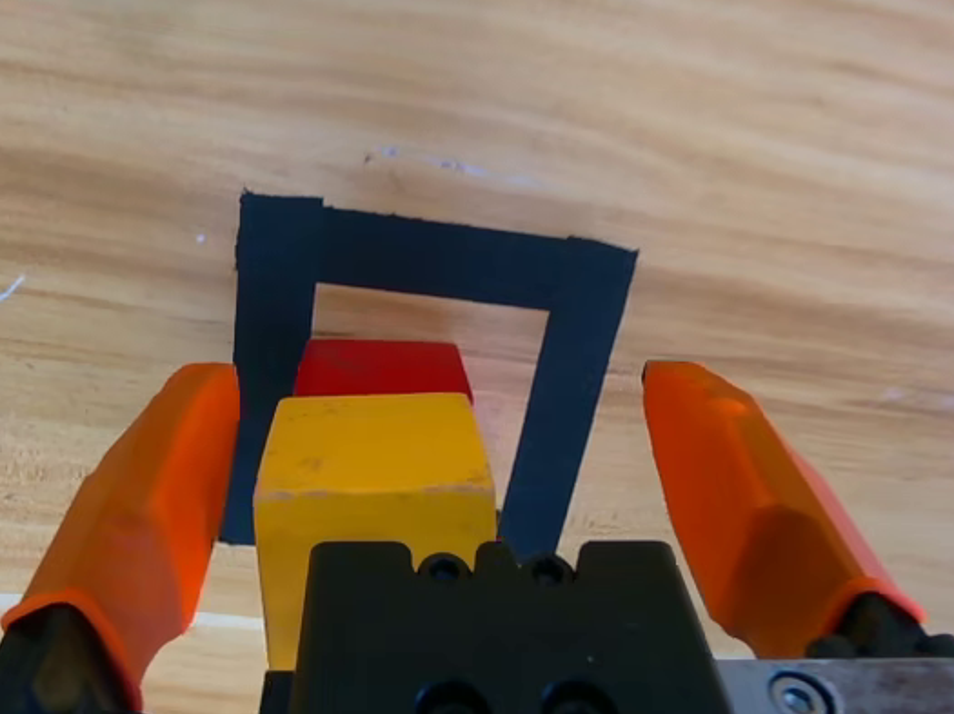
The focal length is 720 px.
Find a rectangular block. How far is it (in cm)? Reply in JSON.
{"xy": [355, 467], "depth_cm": 12.3}
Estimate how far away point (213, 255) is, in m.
0.181
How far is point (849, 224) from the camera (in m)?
0.186
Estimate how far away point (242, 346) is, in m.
0.190
